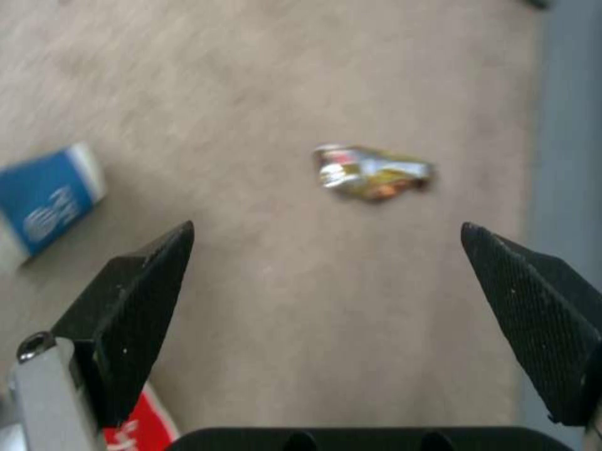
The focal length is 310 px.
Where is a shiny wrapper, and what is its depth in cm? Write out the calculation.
Position in the image: (374, 172)
Opposite edges: (315, 161), (424, 187)
Size in the image = √((424 − 315)² + (187 − 161)²) = 112 px
Real size ≈ 19.1 cm
Depth = focal length × real size / size in the image = 310 × 19.1 / 112 = 52.9 cm
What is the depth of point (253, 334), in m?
0.410
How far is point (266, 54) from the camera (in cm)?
57.1
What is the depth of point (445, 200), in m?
0.532
